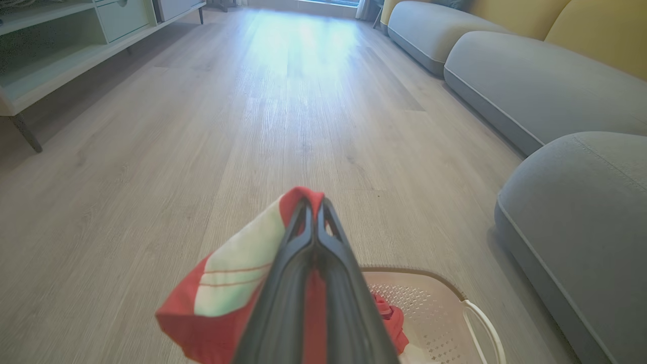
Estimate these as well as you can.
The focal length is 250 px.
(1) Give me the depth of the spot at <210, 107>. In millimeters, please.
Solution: Its depth is about 1083 mm.
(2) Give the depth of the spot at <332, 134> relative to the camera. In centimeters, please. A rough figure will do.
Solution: Around 102 cm.
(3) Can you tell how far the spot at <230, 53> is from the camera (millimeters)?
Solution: Somewhere near 1638 mm.
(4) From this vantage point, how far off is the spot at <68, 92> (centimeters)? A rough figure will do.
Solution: 105 cm, roughly.
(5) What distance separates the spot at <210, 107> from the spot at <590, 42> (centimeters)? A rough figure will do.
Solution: The distance is about 199 cm.
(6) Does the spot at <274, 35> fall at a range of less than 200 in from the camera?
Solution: Yep.
